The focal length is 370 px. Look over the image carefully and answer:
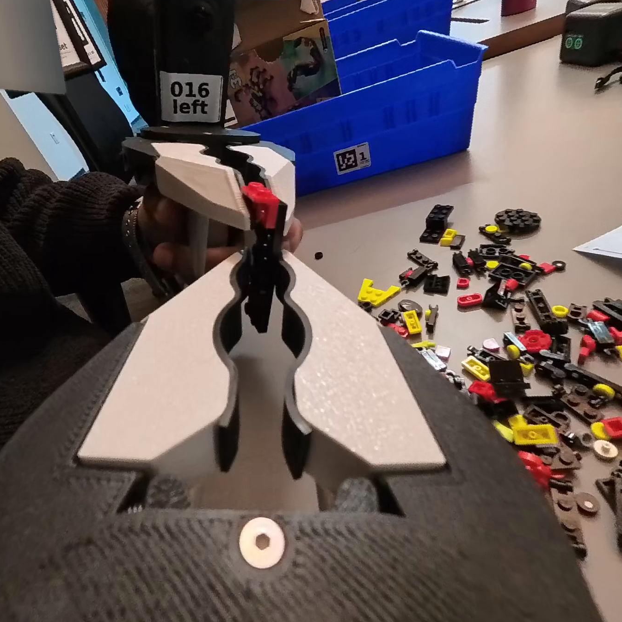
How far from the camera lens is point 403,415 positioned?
76 millimetres

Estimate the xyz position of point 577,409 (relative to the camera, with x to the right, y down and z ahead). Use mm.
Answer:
(128, 46, 207)

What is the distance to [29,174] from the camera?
298mm

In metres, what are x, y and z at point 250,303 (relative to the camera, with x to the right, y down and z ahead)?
(-0.023, -0.004, 0.136)

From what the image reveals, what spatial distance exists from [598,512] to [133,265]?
0.325 meters

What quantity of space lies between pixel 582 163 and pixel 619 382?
0.817 ft

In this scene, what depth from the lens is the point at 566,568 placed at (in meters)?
0.059

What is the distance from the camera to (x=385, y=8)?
699mm

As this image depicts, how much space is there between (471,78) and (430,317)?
279 mm

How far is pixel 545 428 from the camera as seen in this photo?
0.628 feet

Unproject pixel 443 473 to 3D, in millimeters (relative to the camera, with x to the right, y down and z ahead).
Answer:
(21, 27, 68)

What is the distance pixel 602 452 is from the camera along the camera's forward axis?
0.191m

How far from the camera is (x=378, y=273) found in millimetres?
322

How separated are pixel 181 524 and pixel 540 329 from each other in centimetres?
25.1

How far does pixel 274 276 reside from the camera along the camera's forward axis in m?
0.130

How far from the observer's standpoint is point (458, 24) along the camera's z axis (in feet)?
2.782

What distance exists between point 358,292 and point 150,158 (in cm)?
19.8
